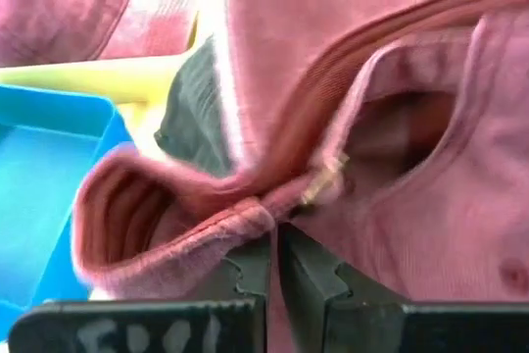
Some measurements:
How far is it from the fingertips to the cloth at (x=23, y=33)? Answer in meters. Roughly is fine. Leave out the unit.

0.30

